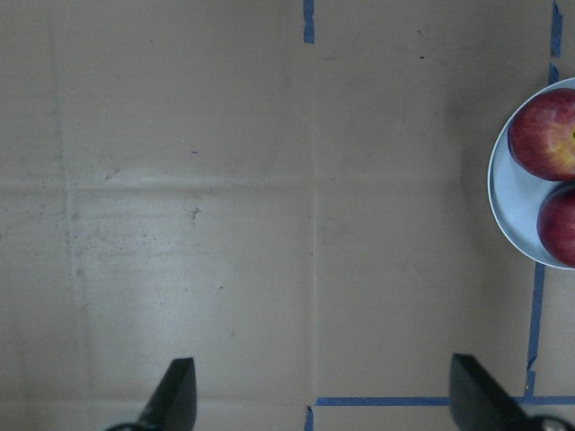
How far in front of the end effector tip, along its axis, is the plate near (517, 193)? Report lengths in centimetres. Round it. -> That'd be 26 centimetres.
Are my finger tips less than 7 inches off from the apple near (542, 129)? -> no
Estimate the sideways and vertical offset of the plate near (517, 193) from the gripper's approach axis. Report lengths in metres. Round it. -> The in-plane displacement from the gripper axis to the plate near (517, 193) amounts to 0.21 metres right and 0.05 metres up.
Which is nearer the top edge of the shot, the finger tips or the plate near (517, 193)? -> The plate near (517, 193) is nearer the top of the shot than the finger tips.
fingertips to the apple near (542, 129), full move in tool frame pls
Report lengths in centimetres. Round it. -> Go 19 centimetres right, 11 centimetres up and 20 centimetres forward.
